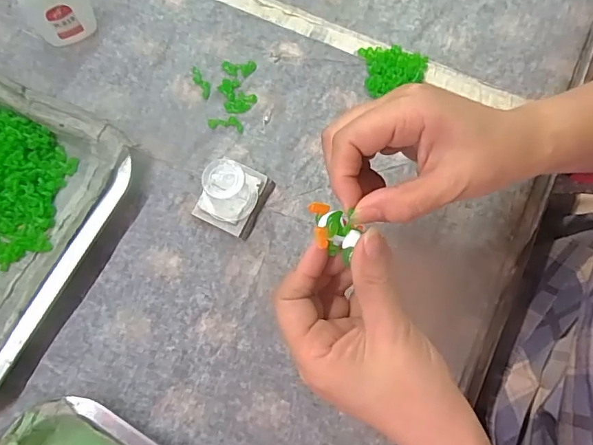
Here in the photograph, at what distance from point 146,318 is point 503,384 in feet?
0.897

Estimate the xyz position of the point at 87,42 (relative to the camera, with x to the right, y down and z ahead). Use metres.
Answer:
(-0.170, -0.146, 0.373)

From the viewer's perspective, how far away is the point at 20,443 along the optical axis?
10.95 inches

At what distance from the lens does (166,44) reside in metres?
0.373

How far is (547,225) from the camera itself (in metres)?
0.414

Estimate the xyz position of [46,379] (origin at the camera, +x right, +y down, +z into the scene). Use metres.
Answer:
(-0.164, 0.103, 0.303)

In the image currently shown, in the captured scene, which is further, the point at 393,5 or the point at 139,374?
the point at 393,5

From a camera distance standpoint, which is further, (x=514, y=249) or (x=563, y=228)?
(x=563, y=228)

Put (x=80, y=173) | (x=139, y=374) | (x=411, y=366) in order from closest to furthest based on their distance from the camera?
(x=411, y=366) < (x=139, y=374) < (x=80, y=173)

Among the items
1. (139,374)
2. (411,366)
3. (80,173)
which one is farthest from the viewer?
(80,173)

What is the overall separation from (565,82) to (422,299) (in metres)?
0.211

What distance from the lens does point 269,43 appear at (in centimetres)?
37.4

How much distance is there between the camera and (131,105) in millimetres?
359

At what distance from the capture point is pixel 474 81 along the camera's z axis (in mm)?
366

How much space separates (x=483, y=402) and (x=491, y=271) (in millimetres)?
116

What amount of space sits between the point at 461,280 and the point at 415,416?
13.6 centimetres

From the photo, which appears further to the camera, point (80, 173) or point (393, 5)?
point (393, 5)

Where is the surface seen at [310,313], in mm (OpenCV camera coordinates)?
(7, 46, 232)

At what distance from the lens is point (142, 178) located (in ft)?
1.127

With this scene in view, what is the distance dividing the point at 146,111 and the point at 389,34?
0.675ft

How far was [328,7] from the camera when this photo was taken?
1.260ft

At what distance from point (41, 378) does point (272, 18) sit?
319mm

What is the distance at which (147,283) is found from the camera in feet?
1.059
